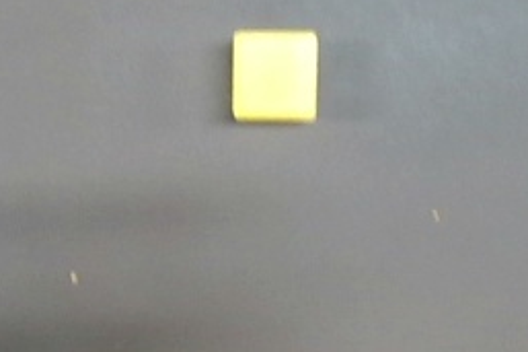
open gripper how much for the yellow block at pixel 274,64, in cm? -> About 5.0 cm across.
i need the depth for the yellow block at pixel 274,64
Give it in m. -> I'd estimate 0.472 m.
